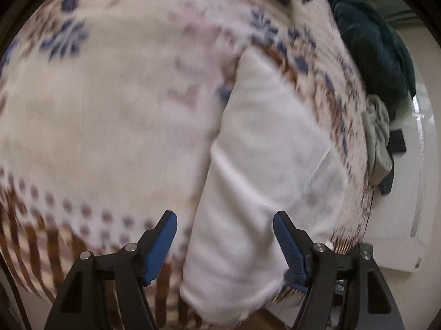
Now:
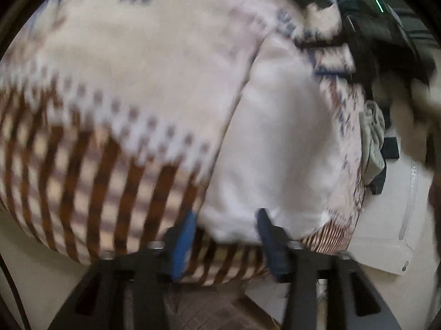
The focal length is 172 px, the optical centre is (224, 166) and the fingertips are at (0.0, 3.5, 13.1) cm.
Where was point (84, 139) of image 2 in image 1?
[53, 239]
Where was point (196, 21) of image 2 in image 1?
[137, 62]
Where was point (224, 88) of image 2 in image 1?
[184, 151]
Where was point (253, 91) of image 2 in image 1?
[228, 142]
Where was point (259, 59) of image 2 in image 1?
[234, 91]
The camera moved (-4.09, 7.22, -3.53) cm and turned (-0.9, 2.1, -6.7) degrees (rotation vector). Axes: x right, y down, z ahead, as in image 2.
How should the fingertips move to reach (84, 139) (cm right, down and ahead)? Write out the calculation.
Match in image 1: (53, 239)
Lens distortion: too large to triangulate
Depth by eye ≈ 11.7 cm
Right of the camera ≈ -12.8 cm
Down from the camera ≈ -2.5 cm
Offset = (right, down, depth) - fingertips = (-12.8, -2.5, 11.7) - (0.0, 3.5, 13.1) = (-12.8, -6.0, -1.4) cm
Between the fingers? no
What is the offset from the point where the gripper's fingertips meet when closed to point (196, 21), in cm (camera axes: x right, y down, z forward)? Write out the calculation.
Match in image 1: (137, 62)
Lens distortion: too large to triangulate
Depth by eye ≈ 15.9 cm
Right of the camera ≈ -3.6 cm
Down from the camera ≈ -18.7 cm
Offset = (right, down, depth) - fingertips = (-3.6, -18.7, 15.9) - (0.0, 3.5, 13.1) = (-3.6, -22.2, 2.8) cm
Between the fingers? no
